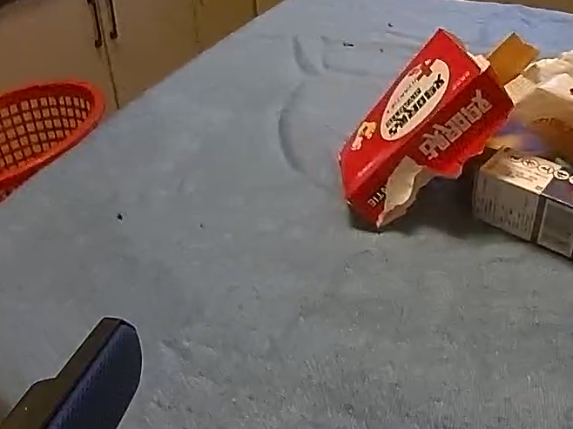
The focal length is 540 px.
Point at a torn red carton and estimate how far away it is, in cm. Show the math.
Pixel: (448, 103)
Opposite edges: (360, 213), (483, 58)
Apparent span = √((483 − 360)² + (213 − 58)²) = 198 px
True span ≈ 10.8 cm
Depth = focal length × true span / apparent span = 540 × 10.8 / 198 = 29.5 cm
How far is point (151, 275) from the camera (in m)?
0.262
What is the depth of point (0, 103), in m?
0.467
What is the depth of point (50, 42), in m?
0.957
